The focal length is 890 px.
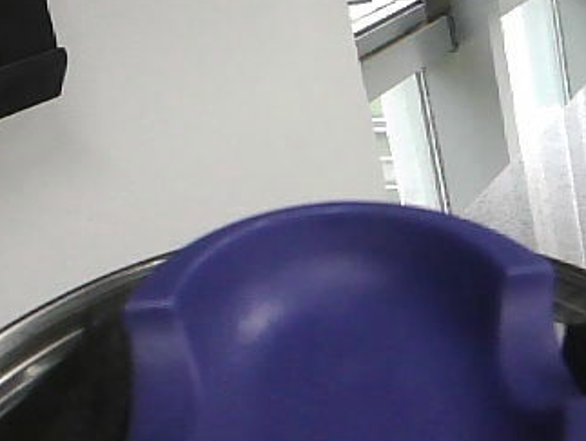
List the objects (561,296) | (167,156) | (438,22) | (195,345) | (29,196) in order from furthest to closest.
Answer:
(438,22), (167,156), (29,196), (561,296), (195,345)

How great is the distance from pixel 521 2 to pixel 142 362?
1993mm

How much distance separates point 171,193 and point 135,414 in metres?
0.50

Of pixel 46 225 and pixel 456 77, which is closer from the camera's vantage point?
pixel 46 225

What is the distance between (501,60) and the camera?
5.348 ft

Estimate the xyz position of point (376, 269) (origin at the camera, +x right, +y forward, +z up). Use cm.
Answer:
(1.1, 11.5, -0.6)

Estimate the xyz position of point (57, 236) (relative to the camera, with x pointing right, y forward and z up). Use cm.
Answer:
(-13.2, 51.7, -0.8)

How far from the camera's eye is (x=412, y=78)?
167.7 cm

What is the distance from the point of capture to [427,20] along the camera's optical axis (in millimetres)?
1599

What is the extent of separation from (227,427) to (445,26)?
159.6cm

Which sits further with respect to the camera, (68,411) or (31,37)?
(31,37)

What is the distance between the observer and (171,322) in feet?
0.33

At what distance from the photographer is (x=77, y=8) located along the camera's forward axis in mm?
514

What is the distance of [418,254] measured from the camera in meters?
0.11

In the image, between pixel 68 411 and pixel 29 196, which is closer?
pixel 68 411

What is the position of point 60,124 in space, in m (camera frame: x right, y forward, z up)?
(-0.131, 0.513, 0.055)

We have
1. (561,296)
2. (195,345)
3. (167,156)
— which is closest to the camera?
(195,345)

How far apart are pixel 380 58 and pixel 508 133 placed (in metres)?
0.35

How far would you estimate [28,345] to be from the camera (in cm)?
15.8

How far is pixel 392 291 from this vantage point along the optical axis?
0.370ft

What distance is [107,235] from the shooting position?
548mm

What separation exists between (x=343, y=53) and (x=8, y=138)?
34.0 cm
